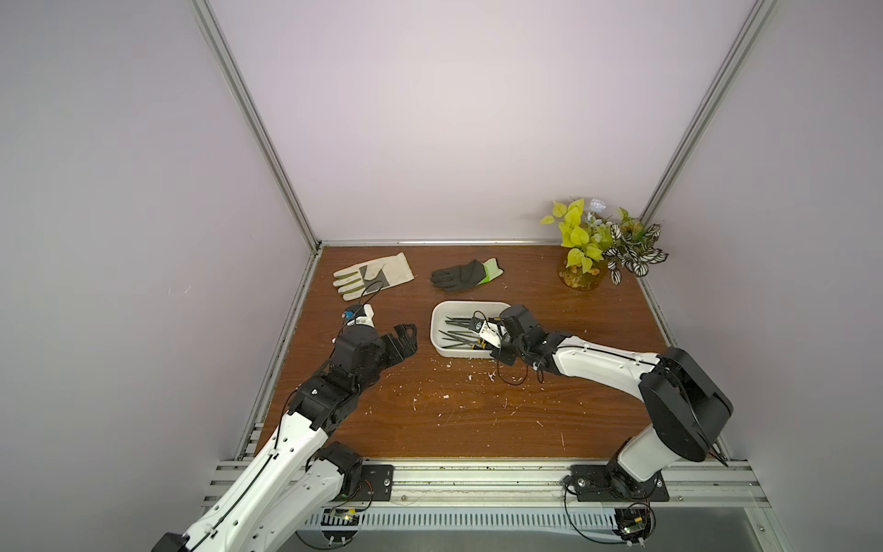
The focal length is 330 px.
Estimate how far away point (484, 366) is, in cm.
93.4
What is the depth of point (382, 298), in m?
1.10
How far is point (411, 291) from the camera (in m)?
1.11
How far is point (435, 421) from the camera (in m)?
0.84
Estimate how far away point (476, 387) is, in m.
0.90
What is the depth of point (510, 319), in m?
0.70
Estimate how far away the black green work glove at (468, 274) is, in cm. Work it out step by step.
Endpoints: (434, 283), (501, 266)
Real span ~ 24.4 cm
Span in pixels = sqrt((501 - 434)**2 + (283 - 266)**2) = 69 px
Distance = focal length * real span / span in pixels = 330 * 24.4 / 69 = 116.7 cm
